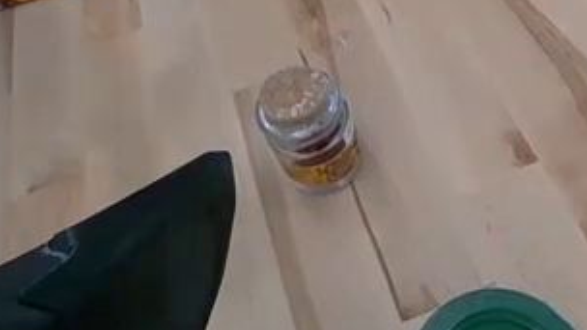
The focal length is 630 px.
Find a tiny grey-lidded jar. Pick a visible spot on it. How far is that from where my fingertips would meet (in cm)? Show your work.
Where the fingertips would meet: at (448, 184), depth: about 10.9 cm
Tiny grey-lidded jar: at (304, 120), depth: about 26.8 cm
Ahead = object depth - fingertip depth = 26.8 - 10.9 = 15.9 cm
Right of the fingertips: about -4.6 cm
Down from the fingertips: about 0.0 cm
Straight-line distance = sqrt(ahead^2 + right^2 + down^2) = sqrt(15.9^2 + (-4.6)^2 + 0.0^2) = 16.6 cm
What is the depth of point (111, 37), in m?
0.401
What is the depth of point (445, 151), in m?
0.311
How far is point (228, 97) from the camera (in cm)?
35.5
